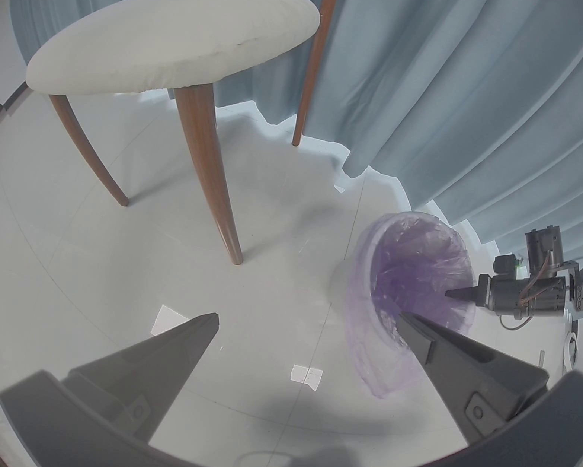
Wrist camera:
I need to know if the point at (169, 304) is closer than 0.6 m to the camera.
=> yes
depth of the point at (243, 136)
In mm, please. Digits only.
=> 585
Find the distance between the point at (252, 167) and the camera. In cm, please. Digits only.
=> 55.0
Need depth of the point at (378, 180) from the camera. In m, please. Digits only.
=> 0.622
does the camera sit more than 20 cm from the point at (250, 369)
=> yes
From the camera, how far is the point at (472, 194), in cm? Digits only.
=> 46.2
